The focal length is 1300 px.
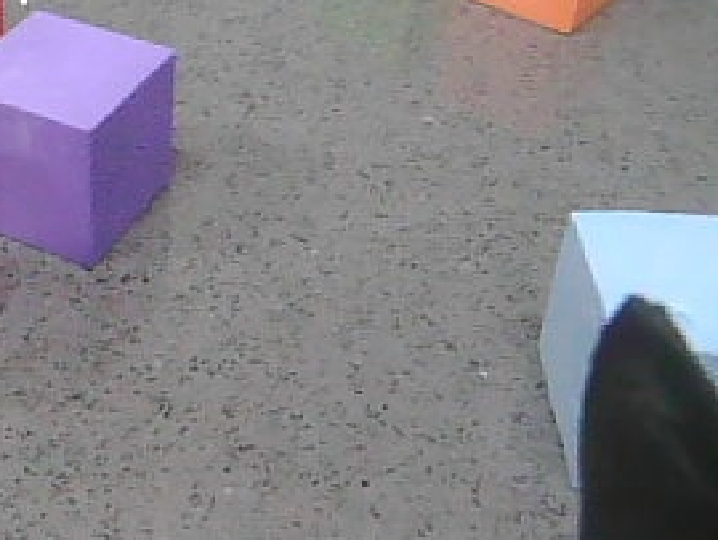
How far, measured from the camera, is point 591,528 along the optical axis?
0.110m

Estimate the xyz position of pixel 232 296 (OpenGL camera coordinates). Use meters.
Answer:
(-0.044, -0.009, -0.452)

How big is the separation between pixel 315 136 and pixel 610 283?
178mm

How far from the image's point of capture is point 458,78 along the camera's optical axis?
0.578 metres

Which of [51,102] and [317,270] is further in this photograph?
[317,270]

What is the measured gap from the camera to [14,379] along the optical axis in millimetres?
411

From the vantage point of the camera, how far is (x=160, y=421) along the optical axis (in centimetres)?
40.5

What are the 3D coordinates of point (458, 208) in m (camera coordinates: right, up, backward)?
(0.038, 0.024, -0.504)

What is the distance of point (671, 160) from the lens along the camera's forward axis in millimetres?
544

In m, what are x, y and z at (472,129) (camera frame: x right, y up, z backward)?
(0.047, 0.059, -0.548)

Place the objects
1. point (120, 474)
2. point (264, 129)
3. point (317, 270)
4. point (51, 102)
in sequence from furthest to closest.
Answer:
point (264, 129)
point (317, 270)
point (51, 102)
point (120, 474)

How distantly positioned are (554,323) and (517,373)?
2.2cm

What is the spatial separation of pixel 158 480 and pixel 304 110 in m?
0.207

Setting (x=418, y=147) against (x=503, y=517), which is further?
(x=418, y=147)

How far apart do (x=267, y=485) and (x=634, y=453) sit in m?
0.297

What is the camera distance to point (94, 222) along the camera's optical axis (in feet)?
1.455

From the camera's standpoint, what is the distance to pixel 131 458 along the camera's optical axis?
393 mm

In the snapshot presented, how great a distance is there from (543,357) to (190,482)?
0.415 ft

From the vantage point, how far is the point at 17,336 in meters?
0.425

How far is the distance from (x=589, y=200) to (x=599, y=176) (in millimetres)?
18

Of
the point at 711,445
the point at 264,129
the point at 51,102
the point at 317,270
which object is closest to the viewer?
the point at 711,445

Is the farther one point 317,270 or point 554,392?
point 317,270

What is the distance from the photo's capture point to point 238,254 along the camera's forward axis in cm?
47.0
